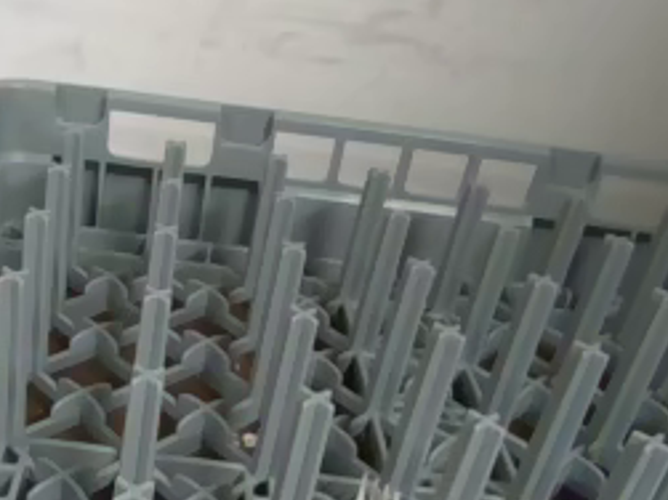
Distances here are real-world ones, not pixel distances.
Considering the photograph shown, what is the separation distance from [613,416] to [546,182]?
6.27 inches

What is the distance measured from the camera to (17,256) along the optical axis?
17.71 inches

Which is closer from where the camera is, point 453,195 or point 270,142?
point 270,142

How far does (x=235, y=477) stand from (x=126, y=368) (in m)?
0.082

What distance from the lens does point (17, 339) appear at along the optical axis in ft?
1.140

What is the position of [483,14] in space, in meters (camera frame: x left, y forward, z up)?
(-0.091, 0.593, 0.150)

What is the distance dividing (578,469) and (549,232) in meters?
0.162

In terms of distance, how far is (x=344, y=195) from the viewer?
1.737 ft

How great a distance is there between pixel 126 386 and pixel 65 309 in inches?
2.49

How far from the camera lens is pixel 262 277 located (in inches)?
18.30

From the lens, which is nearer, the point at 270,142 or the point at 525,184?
the point at 270,142

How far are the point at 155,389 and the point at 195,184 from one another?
0.206 metres

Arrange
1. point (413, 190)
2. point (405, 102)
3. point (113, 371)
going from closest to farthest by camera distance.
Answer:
point (113, 371)
point (413, 190)
point (405, 102)

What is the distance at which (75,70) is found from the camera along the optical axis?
0.569 m

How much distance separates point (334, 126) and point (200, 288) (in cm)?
12.5

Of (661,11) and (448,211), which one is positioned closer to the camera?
(448,211)

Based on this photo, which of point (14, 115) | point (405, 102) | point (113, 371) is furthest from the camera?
point (405, 102)

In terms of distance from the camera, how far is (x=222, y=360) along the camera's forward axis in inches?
15.93

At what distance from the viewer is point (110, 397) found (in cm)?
36.7

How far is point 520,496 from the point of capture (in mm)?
372

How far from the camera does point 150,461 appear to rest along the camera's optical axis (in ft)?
1.075

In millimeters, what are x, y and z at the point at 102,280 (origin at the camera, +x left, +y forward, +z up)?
(122, 444, -16)

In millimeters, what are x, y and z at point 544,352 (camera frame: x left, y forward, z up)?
(-112, 507, -57)
